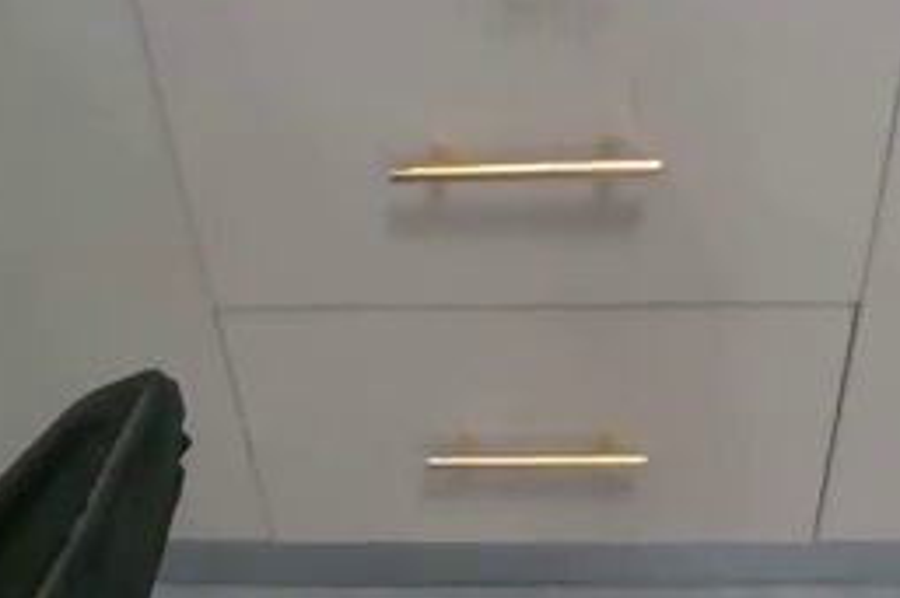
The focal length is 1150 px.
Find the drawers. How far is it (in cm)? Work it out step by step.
Pixel: (527, 113)
Endpoints: (176, 124), (884, 124)
Size in the image = 884 - 176 = 708 px
True size ~ 40.8 cm
Depth = focal length * true size / size in the image = 1150 * 40.8 / 708 = 66.3 cm
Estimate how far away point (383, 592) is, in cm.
92.4
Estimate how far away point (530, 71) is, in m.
0.635
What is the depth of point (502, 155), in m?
0.674
